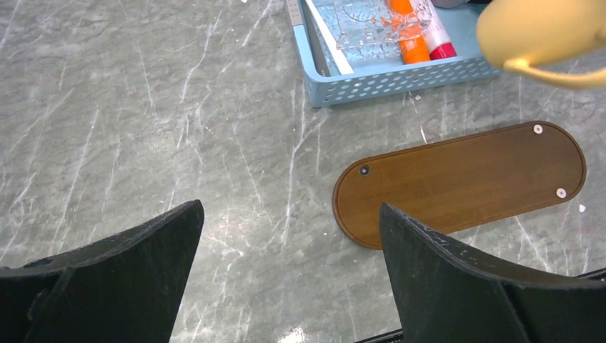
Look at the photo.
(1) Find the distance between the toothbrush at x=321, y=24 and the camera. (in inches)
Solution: 15.0 inches
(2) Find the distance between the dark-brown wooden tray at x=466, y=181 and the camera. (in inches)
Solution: 13.6 inches
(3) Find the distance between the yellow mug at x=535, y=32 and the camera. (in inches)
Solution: 8.8 inches
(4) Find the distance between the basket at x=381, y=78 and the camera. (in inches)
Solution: 12.6 inches
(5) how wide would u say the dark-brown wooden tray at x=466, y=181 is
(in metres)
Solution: 0.099 metres
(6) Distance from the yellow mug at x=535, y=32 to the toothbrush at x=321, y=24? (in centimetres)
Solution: 23.0 centimetres
